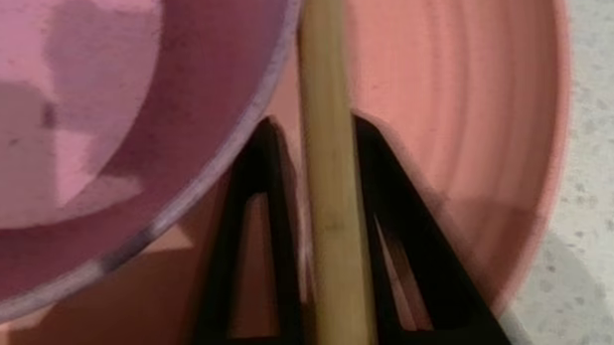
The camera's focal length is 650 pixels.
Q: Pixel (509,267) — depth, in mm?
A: 139 mm
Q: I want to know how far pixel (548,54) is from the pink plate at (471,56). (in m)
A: 0.018 m
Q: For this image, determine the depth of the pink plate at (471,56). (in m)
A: 0.161 m
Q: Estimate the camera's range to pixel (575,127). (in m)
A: 0.187 m
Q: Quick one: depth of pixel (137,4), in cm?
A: 14.4 cm
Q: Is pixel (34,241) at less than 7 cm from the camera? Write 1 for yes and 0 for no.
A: 0
